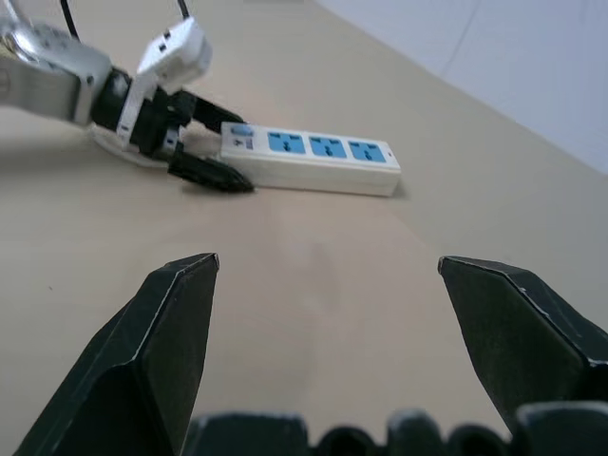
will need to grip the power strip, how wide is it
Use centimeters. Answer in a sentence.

In reality, the power strip is 6.0 centimetres wide.

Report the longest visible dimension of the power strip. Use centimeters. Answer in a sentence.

The span of the power strip along its longest direction is 18.1 centimetres.

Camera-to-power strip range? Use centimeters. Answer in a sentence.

From the viewpoint of this photo, the power strip is 34.8 centimetres away.

